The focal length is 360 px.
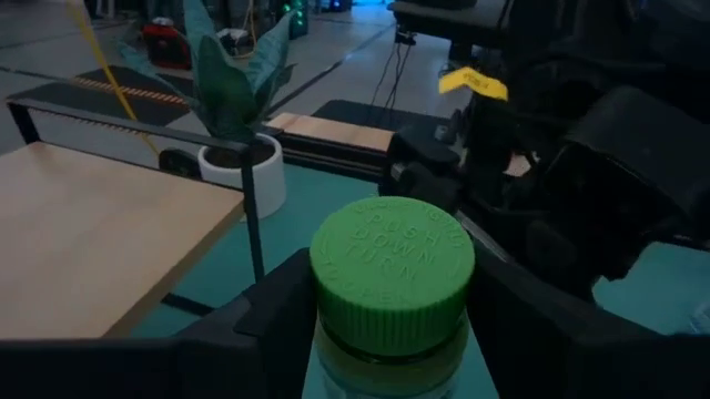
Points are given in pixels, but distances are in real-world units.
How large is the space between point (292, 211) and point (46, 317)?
30.5 cm

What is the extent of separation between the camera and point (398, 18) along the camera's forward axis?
100.1cm

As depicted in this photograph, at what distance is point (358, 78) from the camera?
3425 mm

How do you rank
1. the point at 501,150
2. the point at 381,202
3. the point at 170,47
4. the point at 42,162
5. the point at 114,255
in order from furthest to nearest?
the point at 170,47, the point at 501,150, the point at 42,162, the point at 114,255, the point at 381,202

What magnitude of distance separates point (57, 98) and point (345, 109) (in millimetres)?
2251

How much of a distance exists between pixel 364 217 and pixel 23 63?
15.093 feet

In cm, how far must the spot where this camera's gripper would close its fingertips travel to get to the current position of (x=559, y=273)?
9.6

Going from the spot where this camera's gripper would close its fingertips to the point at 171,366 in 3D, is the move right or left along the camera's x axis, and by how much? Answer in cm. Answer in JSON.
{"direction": "left", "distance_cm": 2.9}

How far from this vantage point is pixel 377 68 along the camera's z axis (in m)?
3.684

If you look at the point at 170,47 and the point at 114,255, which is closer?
the point at 114,255

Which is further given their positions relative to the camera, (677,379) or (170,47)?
(170,47)

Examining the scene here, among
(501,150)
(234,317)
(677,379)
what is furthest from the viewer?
(501,150)

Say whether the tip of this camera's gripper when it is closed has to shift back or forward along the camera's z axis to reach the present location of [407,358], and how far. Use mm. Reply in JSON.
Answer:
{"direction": "back", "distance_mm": 23}

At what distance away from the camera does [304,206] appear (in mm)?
461

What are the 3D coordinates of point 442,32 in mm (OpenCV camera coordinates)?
(224, -454, 954)

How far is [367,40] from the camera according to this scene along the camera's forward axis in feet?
14.178

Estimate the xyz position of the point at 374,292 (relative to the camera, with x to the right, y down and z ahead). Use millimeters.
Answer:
(4, 20, 82)

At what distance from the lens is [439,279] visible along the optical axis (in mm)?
85

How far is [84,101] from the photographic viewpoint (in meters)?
2.736

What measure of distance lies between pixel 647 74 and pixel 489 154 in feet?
1.018

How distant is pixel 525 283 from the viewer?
3.14 inches

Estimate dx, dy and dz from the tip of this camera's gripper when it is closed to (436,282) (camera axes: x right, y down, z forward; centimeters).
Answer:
(0.8, 0.0, -2.5)

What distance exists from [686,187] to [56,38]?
5.480 meters

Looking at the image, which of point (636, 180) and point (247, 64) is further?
point (247, 64)

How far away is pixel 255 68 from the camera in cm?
39.3

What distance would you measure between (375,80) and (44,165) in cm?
337.4

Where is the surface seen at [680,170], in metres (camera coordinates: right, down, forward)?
(0.107, -0.011, 0.118)
